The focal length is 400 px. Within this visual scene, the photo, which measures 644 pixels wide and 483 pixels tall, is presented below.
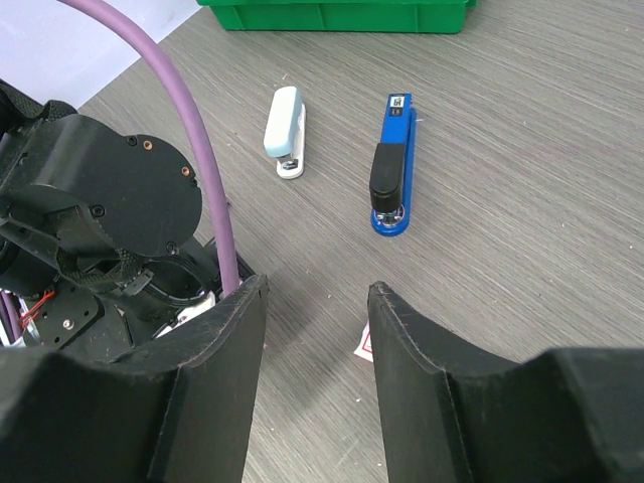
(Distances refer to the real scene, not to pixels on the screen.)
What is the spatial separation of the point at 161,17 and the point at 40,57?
0.190 metres

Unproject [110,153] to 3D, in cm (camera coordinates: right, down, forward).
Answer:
(-9.1, -3.7, 16.6)

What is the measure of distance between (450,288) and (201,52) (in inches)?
19.16

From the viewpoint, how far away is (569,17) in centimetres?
43.8

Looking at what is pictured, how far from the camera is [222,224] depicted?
8.22 inches

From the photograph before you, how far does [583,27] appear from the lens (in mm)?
428

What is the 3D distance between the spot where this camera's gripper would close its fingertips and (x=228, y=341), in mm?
62

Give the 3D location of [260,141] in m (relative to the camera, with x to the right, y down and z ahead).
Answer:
(-0.076, -0.120, 0.473)

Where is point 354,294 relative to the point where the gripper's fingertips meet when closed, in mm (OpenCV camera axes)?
(32, 31, 216)

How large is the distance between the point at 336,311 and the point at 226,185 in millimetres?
202

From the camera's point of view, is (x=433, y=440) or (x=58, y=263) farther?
(x=58, y=263)

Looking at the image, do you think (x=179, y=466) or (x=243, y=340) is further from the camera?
(x=243, y=340)

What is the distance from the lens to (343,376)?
0.338 meters

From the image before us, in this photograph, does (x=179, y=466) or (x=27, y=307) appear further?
(x=27, y=307)

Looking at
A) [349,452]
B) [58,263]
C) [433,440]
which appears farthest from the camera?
[349,452]

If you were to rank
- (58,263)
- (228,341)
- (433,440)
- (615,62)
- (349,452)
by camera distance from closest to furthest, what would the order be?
(433,440) → (228,341) → (58,263) → (349,452) → (615,62)

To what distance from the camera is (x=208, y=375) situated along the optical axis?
0.076m

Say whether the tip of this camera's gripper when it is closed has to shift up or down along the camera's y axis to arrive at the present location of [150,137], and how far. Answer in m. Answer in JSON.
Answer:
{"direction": "up", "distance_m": 0.065}

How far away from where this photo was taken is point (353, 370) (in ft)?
1.108

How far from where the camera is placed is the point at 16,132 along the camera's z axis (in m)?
0.196

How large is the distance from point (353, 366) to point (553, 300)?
0.175 meters

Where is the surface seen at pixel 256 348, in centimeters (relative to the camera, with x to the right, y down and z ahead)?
(-2.2, 3.5, 12.9)

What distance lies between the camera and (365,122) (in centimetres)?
44.7

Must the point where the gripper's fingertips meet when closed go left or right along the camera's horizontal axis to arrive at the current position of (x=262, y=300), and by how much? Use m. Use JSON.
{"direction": "left", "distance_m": 0.019}

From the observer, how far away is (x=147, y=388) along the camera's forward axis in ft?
0.162

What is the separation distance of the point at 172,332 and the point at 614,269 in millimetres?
357

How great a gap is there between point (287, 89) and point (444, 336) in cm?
41.0
